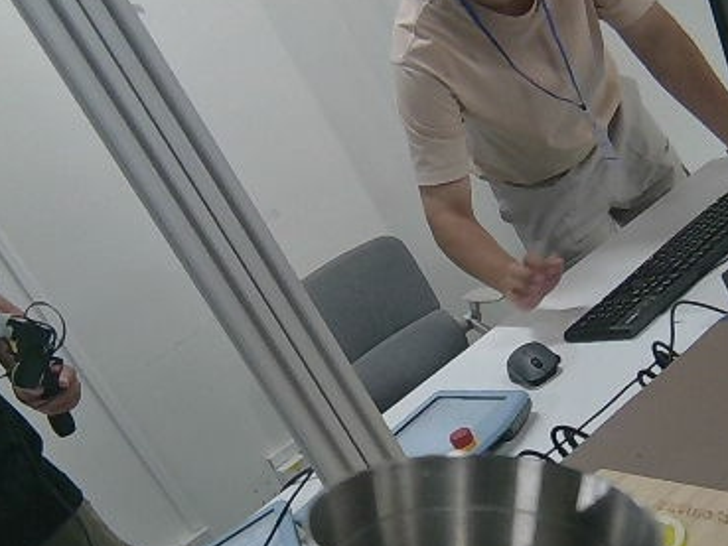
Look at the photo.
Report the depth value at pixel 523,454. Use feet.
3.5
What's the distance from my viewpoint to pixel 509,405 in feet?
3.8
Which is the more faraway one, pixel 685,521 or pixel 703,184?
pixel 703,184
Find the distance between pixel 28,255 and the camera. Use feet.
8.1
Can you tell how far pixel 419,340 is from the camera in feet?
7.6
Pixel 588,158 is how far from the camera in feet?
5.7
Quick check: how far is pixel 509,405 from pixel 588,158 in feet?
2.4
